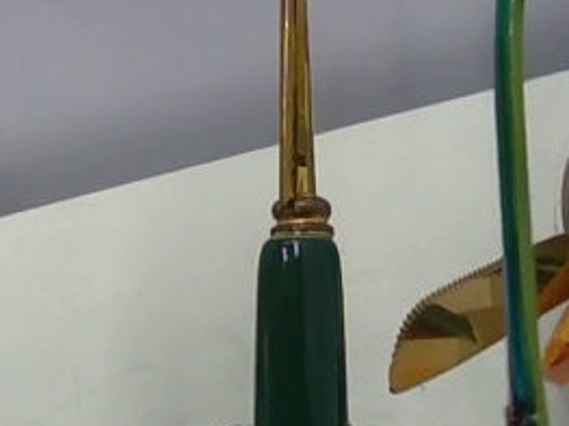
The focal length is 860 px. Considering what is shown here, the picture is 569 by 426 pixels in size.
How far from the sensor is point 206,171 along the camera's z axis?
43.1 centimetres

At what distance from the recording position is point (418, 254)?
0.357 metres

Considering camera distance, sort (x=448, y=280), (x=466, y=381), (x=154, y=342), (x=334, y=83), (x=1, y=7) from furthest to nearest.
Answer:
(x=334, y=83) → (x=1, y=7) → (x=154, y=342) → (x=448, y=280) → (x=466, y=381)

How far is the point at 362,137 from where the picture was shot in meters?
0.414

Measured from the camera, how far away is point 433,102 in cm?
45.1

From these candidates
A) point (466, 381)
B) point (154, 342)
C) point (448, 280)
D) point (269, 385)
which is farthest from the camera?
point (154, 342)

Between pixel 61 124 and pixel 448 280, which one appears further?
pixel 61 124

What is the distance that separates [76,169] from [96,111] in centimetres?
4.0

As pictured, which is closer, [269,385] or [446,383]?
[269,385]

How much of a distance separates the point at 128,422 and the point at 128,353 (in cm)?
3.5

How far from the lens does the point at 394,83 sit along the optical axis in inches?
17.43

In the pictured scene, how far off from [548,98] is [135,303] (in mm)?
210

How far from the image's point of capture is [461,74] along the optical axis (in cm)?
44.0

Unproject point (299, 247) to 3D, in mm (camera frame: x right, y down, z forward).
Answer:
(2, 4, 105)

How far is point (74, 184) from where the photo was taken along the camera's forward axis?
48.1 cm

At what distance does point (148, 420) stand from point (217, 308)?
5.8cm

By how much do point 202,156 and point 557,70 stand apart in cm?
18.9

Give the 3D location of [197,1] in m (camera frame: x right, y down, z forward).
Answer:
(-0.040, -0.096, 0.410)

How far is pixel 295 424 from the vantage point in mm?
98

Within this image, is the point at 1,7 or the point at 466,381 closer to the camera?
the point at 466,381

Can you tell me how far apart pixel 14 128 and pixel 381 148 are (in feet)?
0.634

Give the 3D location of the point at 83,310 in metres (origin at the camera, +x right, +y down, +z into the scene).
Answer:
(-0.092, 0.045, 0.392)

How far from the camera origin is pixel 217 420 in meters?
0.330
